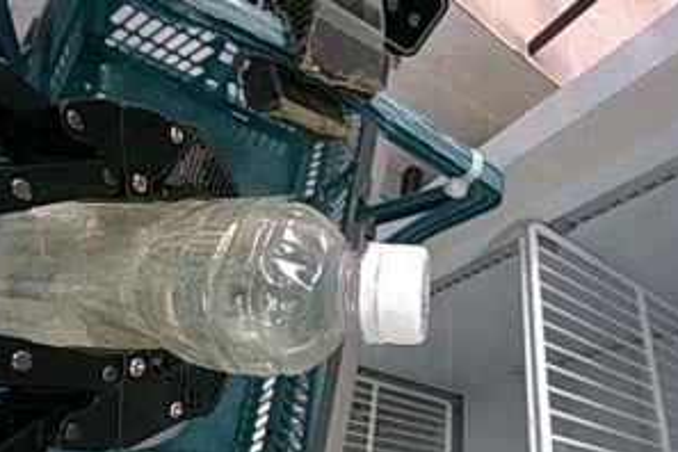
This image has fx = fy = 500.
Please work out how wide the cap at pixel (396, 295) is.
About 2.1 centimetres
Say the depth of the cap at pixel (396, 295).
About 13.8 centimetres
